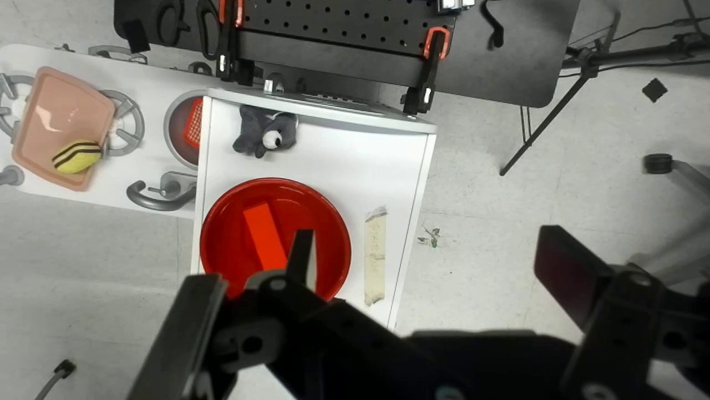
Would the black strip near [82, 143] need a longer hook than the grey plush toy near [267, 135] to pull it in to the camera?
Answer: yes
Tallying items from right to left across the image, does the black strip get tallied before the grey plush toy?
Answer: no
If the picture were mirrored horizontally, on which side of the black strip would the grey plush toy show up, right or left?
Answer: left
